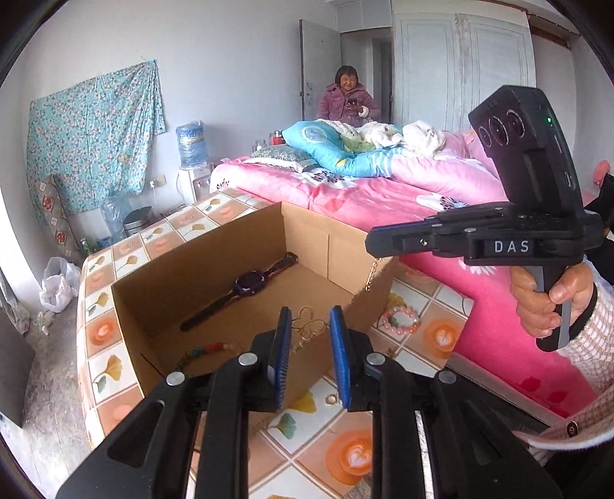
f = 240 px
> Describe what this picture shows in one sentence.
A black gripper with blue-tipped jaws is held over an open cardboard box with a few accessories in and around it, in a room with a pink-covered bed and a person in a purple coat at the back.
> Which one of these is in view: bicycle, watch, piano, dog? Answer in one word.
Watch
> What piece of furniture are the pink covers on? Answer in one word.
Bed
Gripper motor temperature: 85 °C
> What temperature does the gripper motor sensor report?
85 °C
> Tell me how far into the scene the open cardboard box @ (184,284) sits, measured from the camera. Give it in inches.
12.3
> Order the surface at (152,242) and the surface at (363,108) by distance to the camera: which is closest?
surface at (152,242)
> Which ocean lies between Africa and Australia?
The Indian Ocean lies between Africa and Australia.
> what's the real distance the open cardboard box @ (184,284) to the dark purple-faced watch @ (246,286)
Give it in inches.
3.9
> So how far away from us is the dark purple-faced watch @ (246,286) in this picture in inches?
14.4
